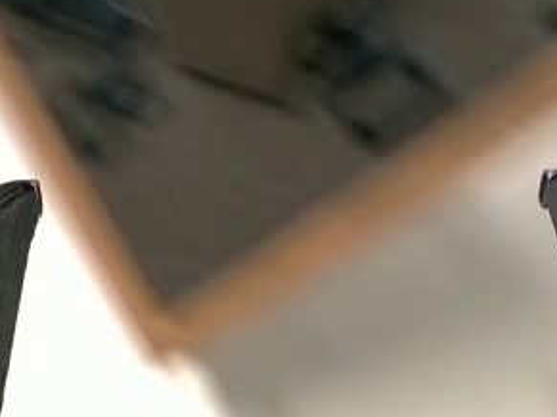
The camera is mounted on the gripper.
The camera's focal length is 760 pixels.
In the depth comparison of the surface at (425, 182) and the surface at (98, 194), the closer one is the surface at (425, 182).
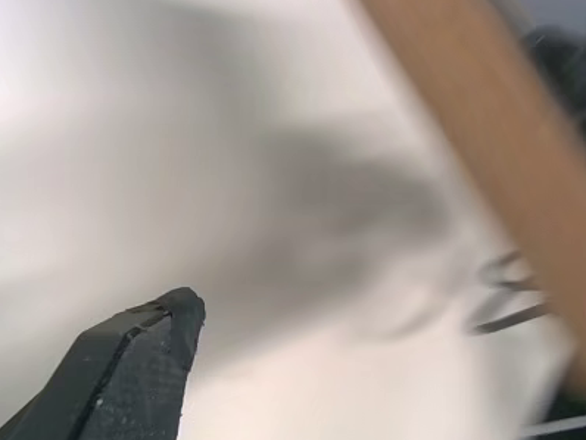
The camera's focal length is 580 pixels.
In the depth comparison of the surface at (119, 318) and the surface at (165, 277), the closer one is the surface at (119, 318).
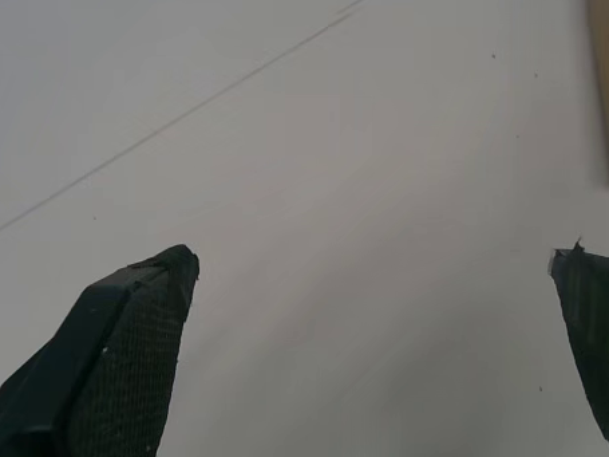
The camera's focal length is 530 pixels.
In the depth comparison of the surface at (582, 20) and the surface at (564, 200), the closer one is the surface at (564, 200).
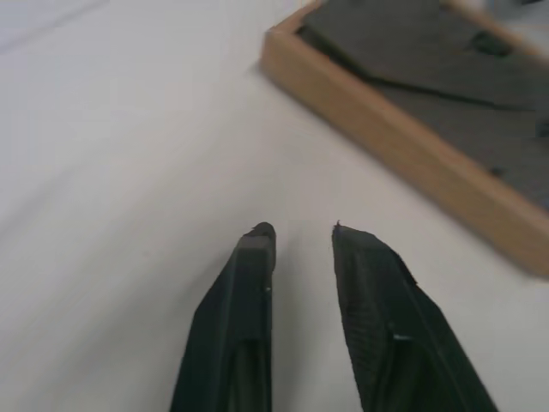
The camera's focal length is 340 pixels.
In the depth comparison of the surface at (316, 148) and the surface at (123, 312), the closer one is the surface at (123, 312).
